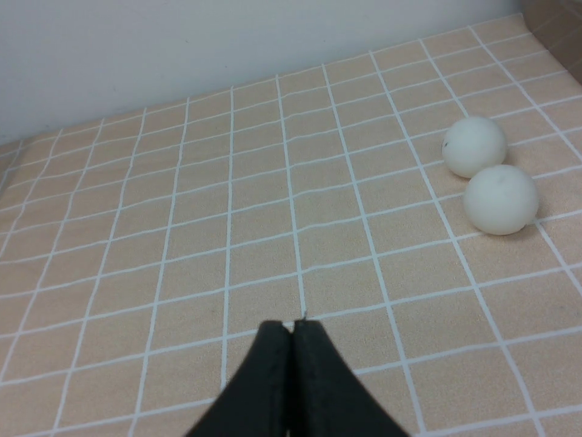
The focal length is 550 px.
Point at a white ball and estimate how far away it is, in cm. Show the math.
Location: (499, 195)
Endpoints: (492, 167), (509, 234)
Apparent size = √((509 - 492)² + (234 - 167)²) = 69 px
True size ≈ 3.8 cm
Distance = focal length × true size / apparent size = 550 × 3.8 / 69 = 30.3 cm
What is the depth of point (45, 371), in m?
0.332
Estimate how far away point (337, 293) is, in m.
0.319
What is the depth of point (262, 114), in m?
0.506
